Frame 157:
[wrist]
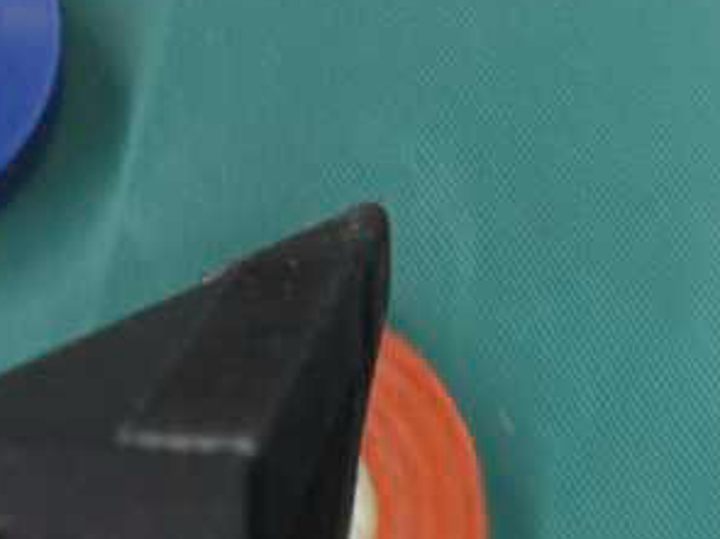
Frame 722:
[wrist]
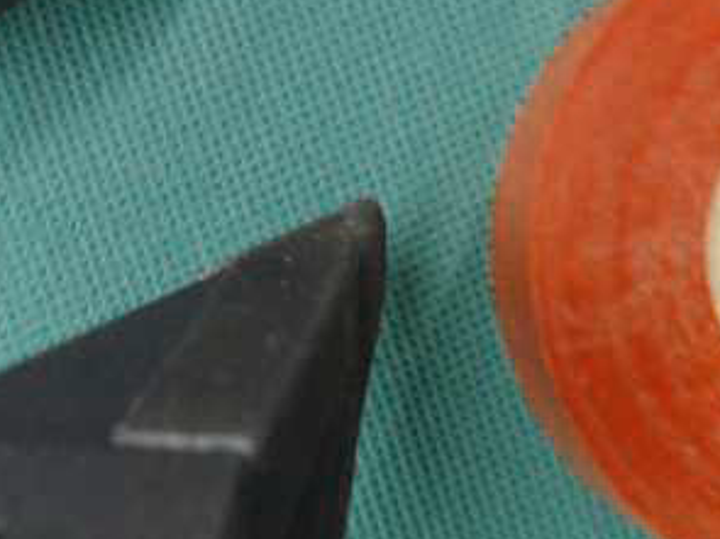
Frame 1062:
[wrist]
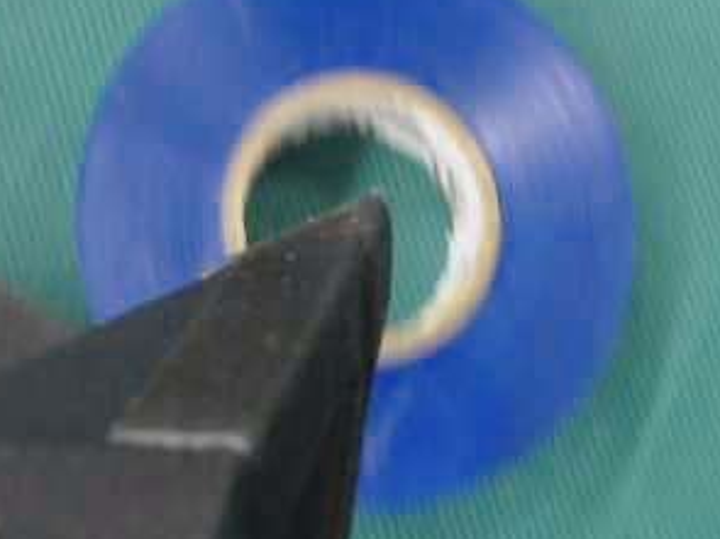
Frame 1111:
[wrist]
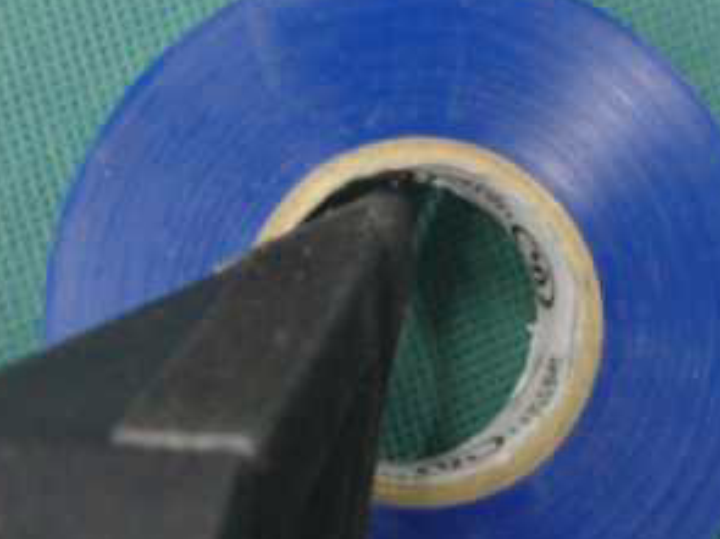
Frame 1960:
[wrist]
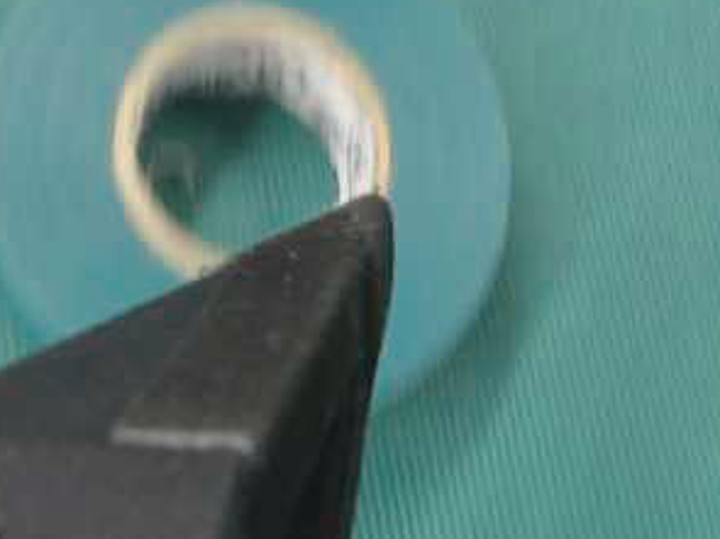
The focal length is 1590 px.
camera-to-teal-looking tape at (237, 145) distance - 22 cm
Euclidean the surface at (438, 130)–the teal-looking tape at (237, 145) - 3 cm
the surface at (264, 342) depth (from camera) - 11 cm
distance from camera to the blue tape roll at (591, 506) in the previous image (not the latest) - 16 cm
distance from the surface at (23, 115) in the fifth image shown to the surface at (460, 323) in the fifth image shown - 6 cm
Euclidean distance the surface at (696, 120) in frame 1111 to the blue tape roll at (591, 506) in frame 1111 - 4 cm
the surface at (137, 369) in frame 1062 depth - 10 cm
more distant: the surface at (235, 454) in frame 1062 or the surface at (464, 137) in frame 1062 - the surface at (464, 137) in frame 1062
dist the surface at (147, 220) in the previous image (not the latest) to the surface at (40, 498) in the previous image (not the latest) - 7 cm
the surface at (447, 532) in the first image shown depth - 27 cm
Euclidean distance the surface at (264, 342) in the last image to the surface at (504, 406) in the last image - 13 cm
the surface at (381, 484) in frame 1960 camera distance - 22 cm
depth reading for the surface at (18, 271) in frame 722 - 17 cm
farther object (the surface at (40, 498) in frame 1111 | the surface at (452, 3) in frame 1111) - the surface at (452, 3) in frame 1111
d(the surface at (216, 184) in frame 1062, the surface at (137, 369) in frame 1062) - 11 cm
